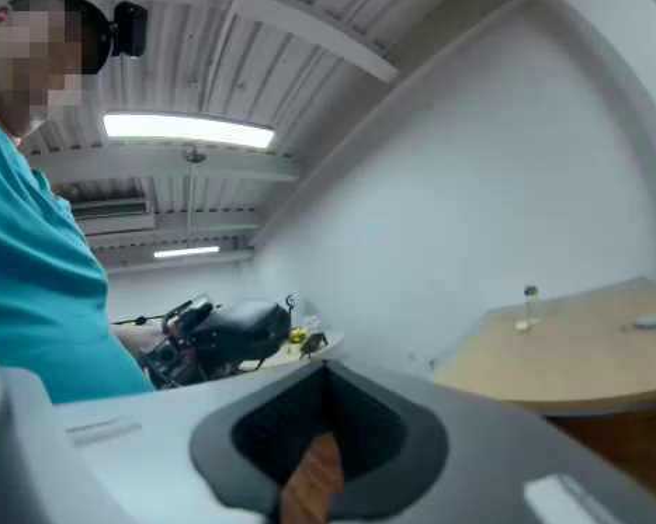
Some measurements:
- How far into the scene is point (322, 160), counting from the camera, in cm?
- Approx. 200.3 cm.
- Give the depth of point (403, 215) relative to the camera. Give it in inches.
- Approx. 59.9 in.
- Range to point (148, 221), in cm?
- Approx. 222.9 cm.
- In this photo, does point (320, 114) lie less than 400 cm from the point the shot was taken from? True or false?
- True.
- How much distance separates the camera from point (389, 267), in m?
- Approx. 1.688 m.
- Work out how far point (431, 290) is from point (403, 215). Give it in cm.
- Approx. 58.2 cm.
